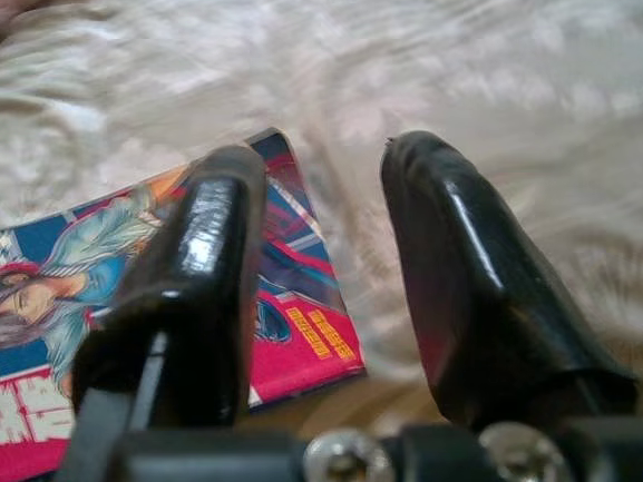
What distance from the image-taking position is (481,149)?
0.894ft

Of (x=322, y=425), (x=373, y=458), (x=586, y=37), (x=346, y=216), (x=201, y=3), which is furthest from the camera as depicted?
(x=201, y=3)

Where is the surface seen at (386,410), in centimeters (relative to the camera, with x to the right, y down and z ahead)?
(3.1, 8.3, 21.9)

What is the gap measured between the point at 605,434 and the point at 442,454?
2.1 centimetres

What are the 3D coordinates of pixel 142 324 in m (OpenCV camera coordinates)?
(-0.028, 0.013, 0.070)

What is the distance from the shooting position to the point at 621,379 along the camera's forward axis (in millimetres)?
68

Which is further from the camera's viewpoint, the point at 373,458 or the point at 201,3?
the point at 201,3

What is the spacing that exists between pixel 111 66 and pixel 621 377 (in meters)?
0.416

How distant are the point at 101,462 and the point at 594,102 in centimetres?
32.1

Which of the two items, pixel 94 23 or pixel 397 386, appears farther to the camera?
pixel 94 23

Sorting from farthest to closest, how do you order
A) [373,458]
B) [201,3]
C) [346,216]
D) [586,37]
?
[201,3]
[586,37]
[346,216]
[373,458]

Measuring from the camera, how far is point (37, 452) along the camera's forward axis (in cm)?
20.7

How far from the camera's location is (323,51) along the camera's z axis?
34.7 cm

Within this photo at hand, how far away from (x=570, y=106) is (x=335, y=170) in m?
0.156

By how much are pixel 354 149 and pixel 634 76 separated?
190mm

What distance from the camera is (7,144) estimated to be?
333mm

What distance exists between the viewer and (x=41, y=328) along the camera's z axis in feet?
0.784

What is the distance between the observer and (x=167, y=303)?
0.070 meters

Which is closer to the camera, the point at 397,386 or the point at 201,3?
the point at 397,386

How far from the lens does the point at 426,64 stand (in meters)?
0.322

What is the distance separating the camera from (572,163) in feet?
0.847

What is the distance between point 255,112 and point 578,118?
21.4cm

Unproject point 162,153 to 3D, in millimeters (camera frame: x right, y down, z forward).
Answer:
(-113, -62, 310)
